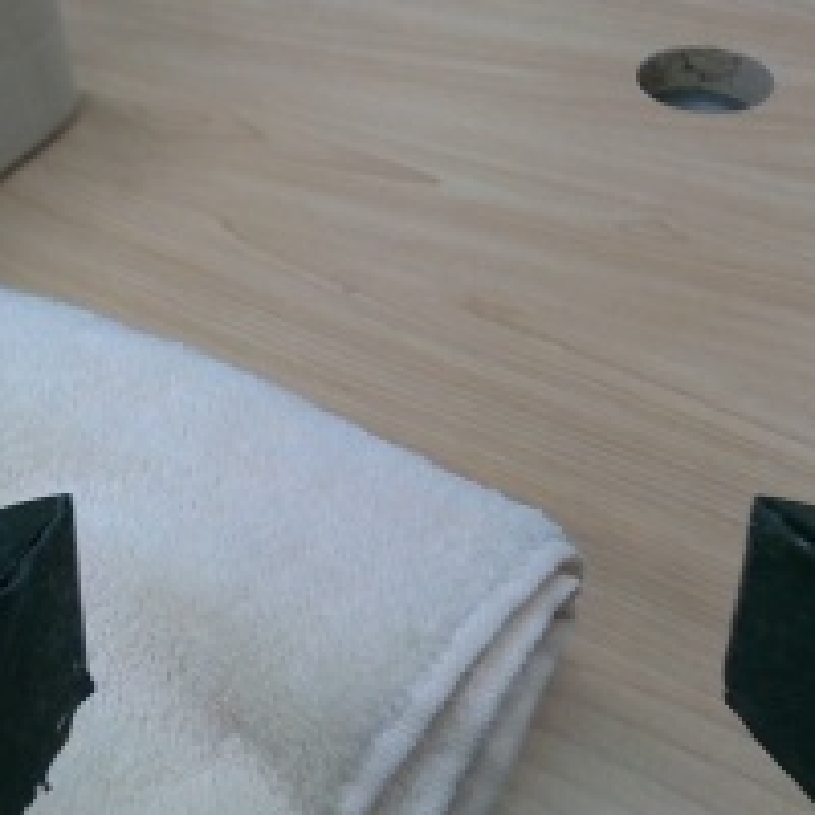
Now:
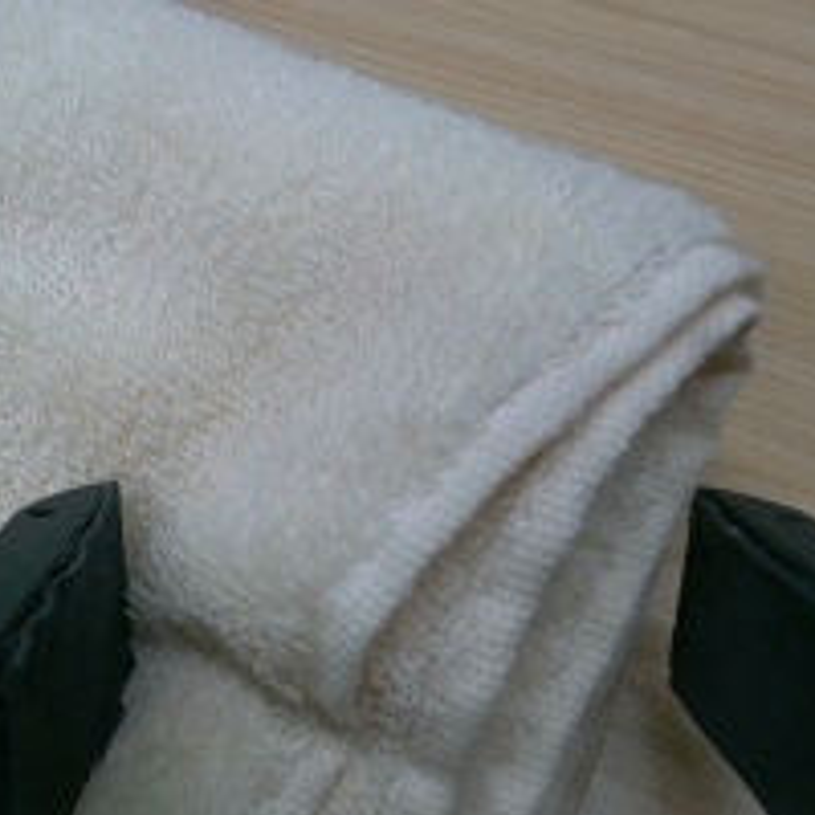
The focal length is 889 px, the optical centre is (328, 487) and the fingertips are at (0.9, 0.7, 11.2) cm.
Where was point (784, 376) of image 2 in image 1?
[614, 602]
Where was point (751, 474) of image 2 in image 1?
[592, 671]
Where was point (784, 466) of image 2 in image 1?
[613, 665]
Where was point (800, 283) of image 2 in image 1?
[629, 537]
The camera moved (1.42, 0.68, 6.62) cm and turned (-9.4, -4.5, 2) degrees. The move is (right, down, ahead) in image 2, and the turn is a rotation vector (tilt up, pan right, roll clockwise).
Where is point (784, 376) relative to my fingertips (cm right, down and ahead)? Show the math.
In image 1: (614, 602)
Lens distortion: small
With the camera's turn undone = (614, 602) rotated by (9.4, 4.5, -2) degrees = (692, 445)
Shift in x = 692 - 784 = -92 px
Pixels from centre = 692 - 328 = 364 px
Depth = (focal length · move right - pixels from centre · move ahead) / shift = (889 · 1.42 - 364 · 6.62) / (-92) = (1262.38 - 2409.68) / (-92) = -1147.3 / (-92) = 12.5 cm
Right of the camera = (x - centre x) · depth / focal length = (784 - 328) · 12.5 / 889 = 6.4 cm
Down from the camera = (y - centre y) · depth / focal length = (376 - 487) · 12.5 / 889 = -1.6 cm
Offset = (right, down, depth) - fingertips = (6.4, -1.6, 12.5) - (0.9, 0.7, 11.2) = (5.5, -2.3, 1.3) cm
Between the fingers? no
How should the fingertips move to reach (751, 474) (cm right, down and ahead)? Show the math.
In image 1: (592, 671)
Lens distortion: small
With the camera's turn undone = (592, 671) rotated by (9.4, 4.5, -2) degrees = (668, 515)
Shift in x = 668 - 751 = -83 px
Pixels from centre = 668 - 328 = 340 px
Depth = (focal length · move right - pixels from centre · move ahead) / shift = (889 · 1.42 - 340 · 6.62) / (-83) = (1262.38 - 2250.8) / (-83) = -988.42 / (-83) = 11.9 cm
Right of the camera = (x - centre x) · depth / focal length = (751 - 328) · 11.9 / 889 = 5.7 cm
Down from the camera = (y - centre y) · depth / focal length = (474 - 487) · 11.9 / 889 = -0.2 cm
Offset = (right, down, depth) - fingertips = (5.7, -0.2, 11.9) - (0.9, 0.7, 11.2) = (4.8, -0.9, 0.7) cm
Between the fingers? maybe
